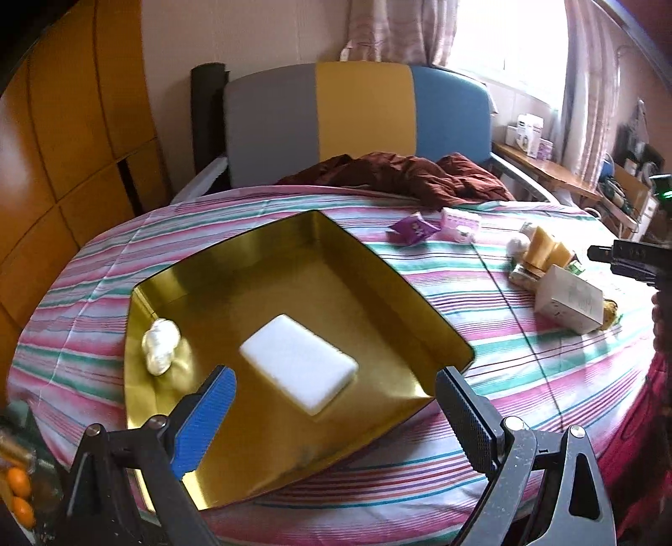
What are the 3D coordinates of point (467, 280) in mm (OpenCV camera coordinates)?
(173, -17, 306)

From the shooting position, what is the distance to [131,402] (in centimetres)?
15.7

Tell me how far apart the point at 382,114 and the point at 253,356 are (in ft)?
3.184

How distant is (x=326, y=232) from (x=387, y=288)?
12.2 cm

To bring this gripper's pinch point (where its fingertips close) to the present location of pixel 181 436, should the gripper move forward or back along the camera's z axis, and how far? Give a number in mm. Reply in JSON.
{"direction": "back", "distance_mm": 68}

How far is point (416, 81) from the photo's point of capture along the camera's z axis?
2.370ft

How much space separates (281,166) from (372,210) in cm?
65.3

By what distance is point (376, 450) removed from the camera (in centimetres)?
17.3

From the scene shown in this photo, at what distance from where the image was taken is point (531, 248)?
27.7 cm

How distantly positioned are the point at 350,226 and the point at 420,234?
0.112 meters

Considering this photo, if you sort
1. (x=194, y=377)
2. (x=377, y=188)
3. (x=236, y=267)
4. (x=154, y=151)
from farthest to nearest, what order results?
(x=154, y=151) → (x=377, y=188) → (x=236, y=267) → (x=194, y=377)

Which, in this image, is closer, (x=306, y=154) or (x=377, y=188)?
(x=377, y=188)

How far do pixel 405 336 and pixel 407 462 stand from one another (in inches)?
4.95

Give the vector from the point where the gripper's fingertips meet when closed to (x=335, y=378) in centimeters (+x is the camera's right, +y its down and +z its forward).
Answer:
(0.1, 3.2, 6.5)

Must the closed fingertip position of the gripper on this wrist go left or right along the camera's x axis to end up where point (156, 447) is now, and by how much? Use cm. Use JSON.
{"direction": "left", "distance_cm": 5.3}

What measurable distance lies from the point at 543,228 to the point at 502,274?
95mm

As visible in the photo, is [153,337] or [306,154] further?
[306,154]

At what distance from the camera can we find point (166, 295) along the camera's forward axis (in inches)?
11.54

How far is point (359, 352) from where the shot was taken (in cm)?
24.3

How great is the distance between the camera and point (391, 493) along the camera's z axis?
0.483 ft

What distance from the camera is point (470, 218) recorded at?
14.35 inches

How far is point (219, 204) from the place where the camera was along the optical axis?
0.506m

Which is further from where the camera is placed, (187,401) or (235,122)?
(235,122)

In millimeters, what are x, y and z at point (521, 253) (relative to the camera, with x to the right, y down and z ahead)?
(279, -61, 307)

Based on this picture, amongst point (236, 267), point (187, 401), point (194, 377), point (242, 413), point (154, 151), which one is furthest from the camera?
point (154, 151)

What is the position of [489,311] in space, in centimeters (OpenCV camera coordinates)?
(18.5, 2.1, 26.8)

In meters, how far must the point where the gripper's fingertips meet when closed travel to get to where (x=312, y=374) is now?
0.078
